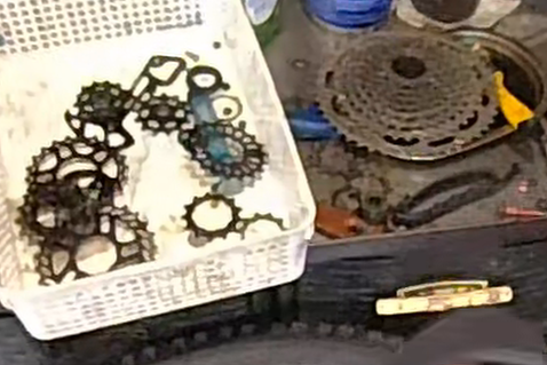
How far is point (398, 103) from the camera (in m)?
0.843
